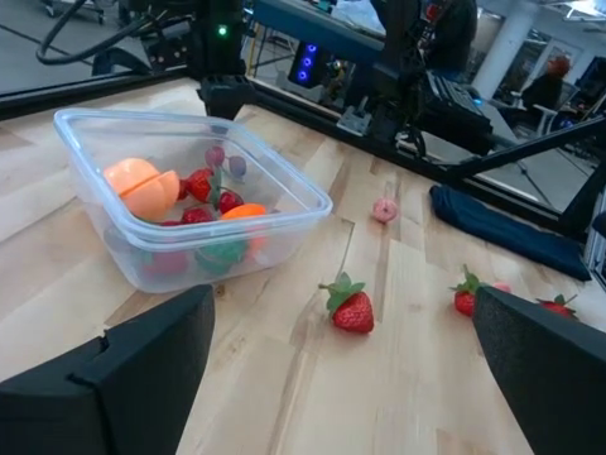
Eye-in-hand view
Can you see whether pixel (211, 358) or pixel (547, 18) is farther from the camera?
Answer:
Pixel (547, 18)
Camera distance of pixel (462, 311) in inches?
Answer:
15.2 in
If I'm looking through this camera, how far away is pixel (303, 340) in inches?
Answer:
11.7 in
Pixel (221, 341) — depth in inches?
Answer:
10.7 in
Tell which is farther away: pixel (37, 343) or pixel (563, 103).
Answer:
Pixel (563, 103)
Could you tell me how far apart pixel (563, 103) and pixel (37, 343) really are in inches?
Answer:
147.0 in
